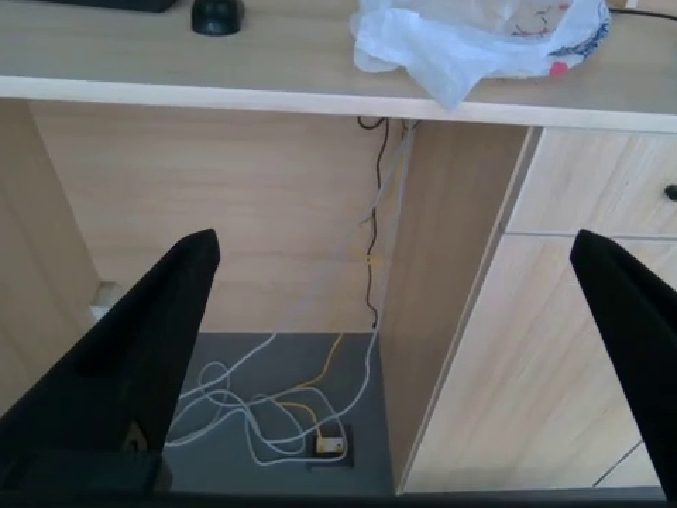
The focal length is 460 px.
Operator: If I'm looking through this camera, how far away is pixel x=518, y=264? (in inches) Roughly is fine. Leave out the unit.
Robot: 20
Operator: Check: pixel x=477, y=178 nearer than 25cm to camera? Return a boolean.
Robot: false
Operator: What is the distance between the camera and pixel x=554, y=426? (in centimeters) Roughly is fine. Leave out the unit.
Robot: 77
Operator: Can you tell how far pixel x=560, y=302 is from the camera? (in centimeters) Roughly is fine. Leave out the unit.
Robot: 54
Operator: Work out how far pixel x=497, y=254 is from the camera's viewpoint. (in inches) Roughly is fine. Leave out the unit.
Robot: 20
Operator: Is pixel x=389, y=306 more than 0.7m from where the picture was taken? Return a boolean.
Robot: true
